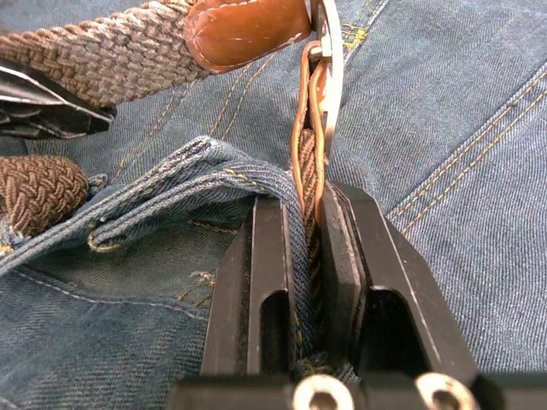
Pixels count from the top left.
Question: Can you estimate how far the buckle at pixel x=329, y=42 is from the point at x=413, y=191 in inches? Tell me briefly.
Answer: Around 3.1 inches.

Question: What is the Euclidean distance between the point at x=332, y=73 and the point at x=174, y=312 in inches? Tell me briefly.
Answer: Best guess: 3.1 inches.

Question: Depth comparison between the point at x=221, y=55 and the point at x=192, y=331: which is farther? Tell me briefly.
Answer: The point at x=221, y=55 lies farther out.

Question: Camera-to-point at x=174, y=312 range in inches? Tell me briefly.
Answer: I'd estimate 3.8 inches.

Question: Let me check the distance from the point at x=161, y=365 to the point at x=192, y=331. Give it in inches. Tell me briefly.
Answer: They're about 0.4 inches apart.

Question: Give me the range from the camera to the buckle at pixel x=329, y=42. Give it in inches. Tell me briefly.
Answer: Depth: 3.4 inches.

